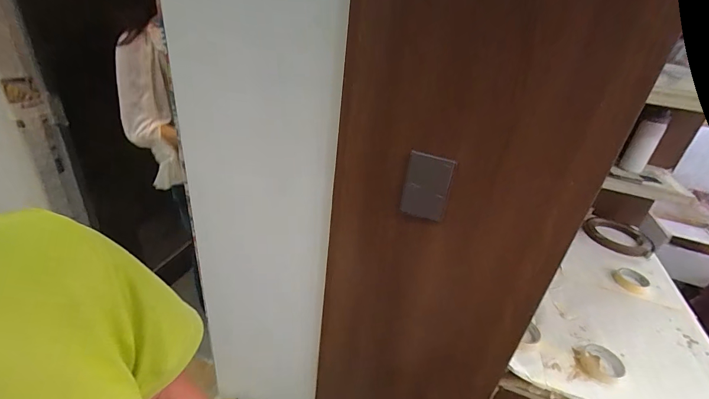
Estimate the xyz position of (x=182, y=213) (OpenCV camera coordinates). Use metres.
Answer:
(-0.736, 0.059, 1.459)

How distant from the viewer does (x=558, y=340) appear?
82.8cm

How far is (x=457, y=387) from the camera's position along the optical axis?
2.649 ft

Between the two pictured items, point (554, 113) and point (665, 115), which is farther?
point (665, 115)

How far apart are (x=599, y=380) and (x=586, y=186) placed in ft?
1.670

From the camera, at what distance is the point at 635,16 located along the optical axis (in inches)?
17.06

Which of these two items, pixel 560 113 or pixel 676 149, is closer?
pixel 560 113

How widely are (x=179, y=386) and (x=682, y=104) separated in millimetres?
1600

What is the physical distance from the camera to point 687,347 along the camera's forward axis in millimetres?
877

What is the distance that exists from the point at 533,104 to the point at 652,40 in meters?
0.149

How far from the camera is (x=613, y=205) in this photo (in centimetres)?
152.8

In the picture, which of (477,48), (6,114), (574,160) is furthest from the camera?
(6,114)

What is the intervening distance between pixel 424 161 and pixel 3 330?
0.540m

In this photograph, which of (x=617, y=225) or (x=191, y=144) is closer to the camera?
(x=191, y=144)

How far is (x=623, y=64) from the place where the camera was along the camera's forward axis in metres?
0.458

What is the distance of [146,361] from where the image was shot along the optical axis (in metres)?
0.273

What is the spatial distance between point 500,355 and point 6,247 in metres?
0.794

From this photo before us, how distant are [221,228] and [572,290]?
1.223m

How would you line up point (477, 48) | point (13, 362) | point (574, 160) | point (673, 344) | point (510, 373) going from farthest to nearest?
point (673, 344), point (510, 373), point (574, 160), point (477, 48), point (13, 362)

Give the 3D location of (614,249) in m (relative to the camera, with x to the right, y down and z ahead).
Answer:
(0.965, 0.185, 1.264)

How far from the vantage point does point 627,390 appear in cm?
73.6

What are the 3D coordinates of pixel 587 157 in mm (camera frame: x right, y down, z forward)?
(352, -64, 515)

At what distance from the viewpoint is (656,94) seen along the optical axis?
1.116 m
